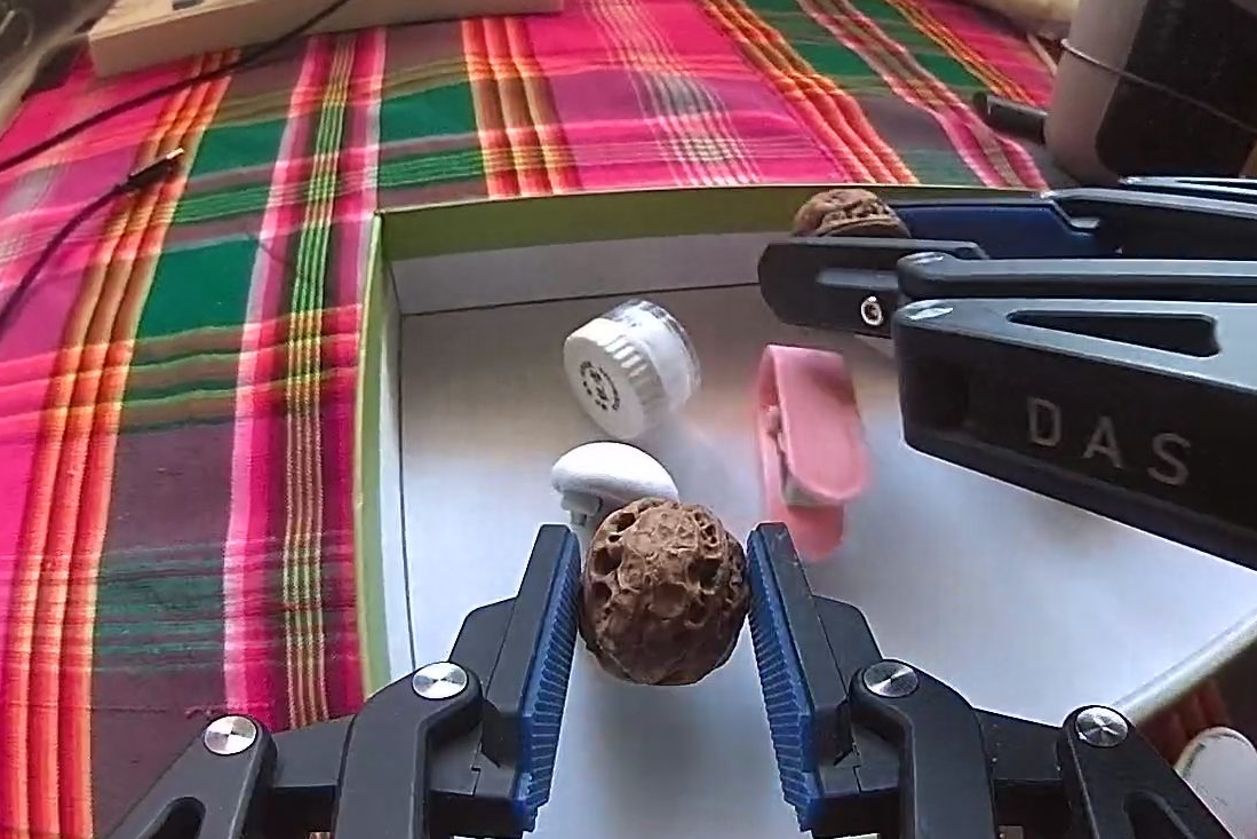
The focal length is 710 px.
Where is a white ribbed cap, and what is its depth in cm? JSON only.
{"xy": [629, 367], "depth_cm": 14.2}
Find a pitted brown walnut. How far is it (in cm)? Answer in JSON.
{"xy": [663, 591], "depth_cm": 10.1}
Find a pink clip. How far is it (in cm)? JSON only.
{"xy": [810, 442], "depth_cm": 13.9}
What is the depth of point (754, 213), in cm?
17.8
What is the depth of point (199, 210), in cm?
19.7
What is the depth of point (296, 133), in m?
0.229
